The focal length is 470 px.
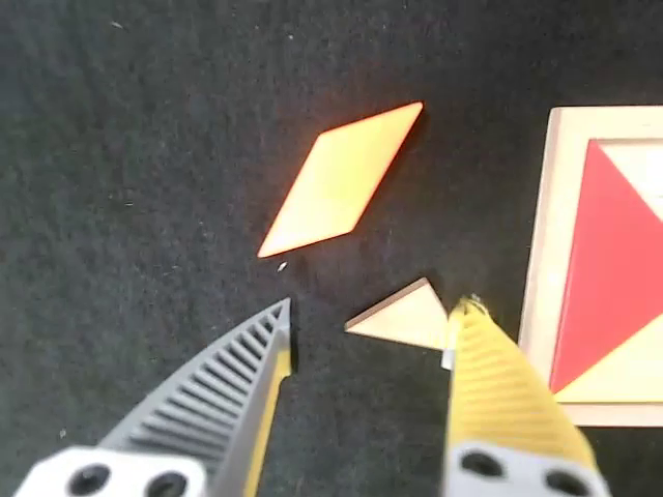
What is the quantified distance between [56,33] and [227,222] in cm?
8.0

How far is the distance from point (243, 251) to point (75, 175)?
6.4 cm

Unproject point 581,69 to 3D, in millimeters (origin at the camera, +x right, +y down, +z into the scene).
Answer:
(82, -54, 149)

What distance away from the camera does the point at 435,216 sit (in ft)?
0.541

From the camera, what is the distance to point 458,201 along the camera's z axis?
0.163 m

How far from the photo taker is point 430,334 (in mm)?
176

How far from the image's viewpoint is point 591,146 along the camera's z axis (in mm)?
154

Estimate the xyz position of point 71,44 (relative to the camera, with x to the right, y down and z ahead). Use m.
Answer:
(-0.080, -0.064, 0.152)

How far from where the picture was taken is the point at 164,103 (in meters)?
0.156

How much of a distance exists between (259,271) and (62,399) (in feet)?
0.328

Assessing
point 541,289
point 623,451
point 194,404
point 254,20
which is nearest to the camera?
point 194,404

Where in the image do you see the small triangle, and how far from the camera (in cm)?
(404, 317), 17.3 cm

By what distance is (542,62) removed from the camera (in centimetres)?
14.9

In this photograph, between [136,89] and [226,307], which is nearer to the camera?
[136,89]

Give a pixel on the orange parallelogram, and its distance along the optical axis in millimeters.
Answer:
(340,178), 161 millimeters

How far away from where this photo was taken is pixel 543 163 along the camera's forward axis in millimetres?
158

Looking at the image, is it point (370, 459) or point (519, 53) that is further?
point (370, 459)

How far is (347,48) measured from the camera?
0.149 metres

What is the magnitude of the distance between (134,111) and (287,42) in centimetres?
5.6
